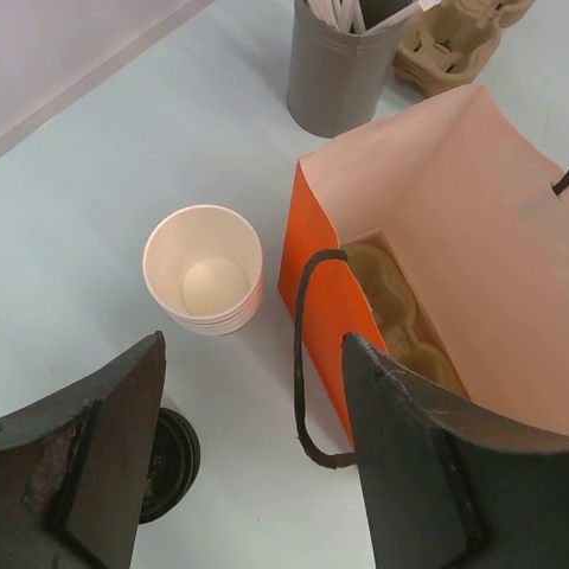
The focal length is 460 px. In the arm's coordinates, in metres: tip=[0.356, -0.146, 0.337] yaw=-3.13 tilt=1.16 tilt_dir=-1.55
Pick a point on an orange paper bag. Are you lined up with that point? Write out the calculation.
Orange paper bag: at (519, 279)
Spot straight below the gripper: (266, 395)
Gap right in the image ≈ 0.172 m
Gap up in the image ≈ 0.064 m
Image right, in the arm's axes = (cos(yaw), sin(yaw)) = (cos(-3.13), sin(-3.13)) = (-1.000, -0.012)
Image up, in the arm's axes = (-sin(yaw), cos(yaw)) = (0.012, -1.000)
Move = gap right × image right + gap up × image up = 0.172 × (-1.000, -0.012) + 0.064 × (0.012, -1.000) = (-0.171, -0.066) m
Target = tip + move = (0.356, -0.146) + (-0.171, -0.066) = (0.185, -0.212) m
Length of the move = √((-0.171)² + (-0.066)²) = 0.183 m
Lined up (within 0.02 m)? 0.183 ≥ 0.02, so no
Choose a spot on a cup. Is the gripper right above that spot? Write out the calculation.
Cup: at (203, 254)
Spot straight below the gripper: (266, 395)
Gap right in the image ≈ -0.055 m
Gap up in the image ≈ 0.121 m
Image right, in the arm's axes = (cos(yaw), sin(yaw)) = (cos(-3.13), sin(-3.13)) = (-1.000, -0.012)
Image up, in the arm's axes = (-sin(yaw), cos(yaw)) = (0.012, -1.000)
Move = gap right × image right + gap up × image up = -0.055 × (-1.000, -0.012) + 0.121 × (0.012, -1.000) = (0.056, -0.120) m
Target = tip + move = (0.356, -0.146) + (0.056, -0.120) = (0.412, -0.266) m
Length of the move = √(0.056² + (-0.120)²) = 0.132 m
Lined up (within 0.02 m)? 0.132 ≥ 0.02, so no
